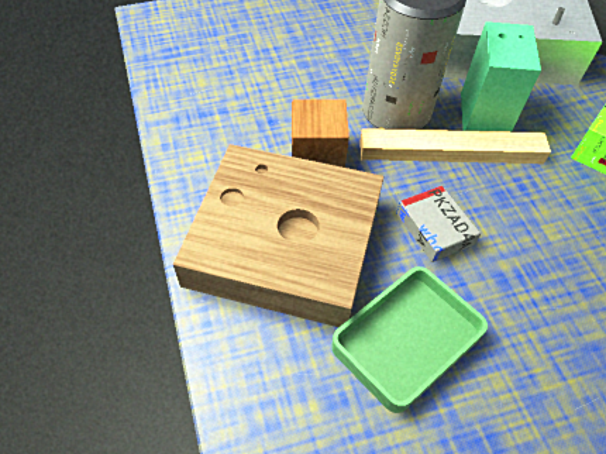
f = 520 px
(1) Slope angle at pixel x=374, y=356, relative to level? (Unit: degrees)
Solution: 0 degrees
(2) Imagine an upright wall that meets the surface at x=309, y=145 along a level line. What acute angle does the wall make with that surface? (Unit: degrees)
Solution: 0 degrees
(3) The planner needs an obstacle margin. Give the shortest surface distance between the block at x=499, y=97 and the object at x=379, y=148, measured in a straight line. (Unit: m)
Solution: 0.005 m
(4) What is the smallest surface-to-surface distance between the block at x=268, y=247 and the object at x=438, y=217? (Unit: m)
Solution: 0.017 m
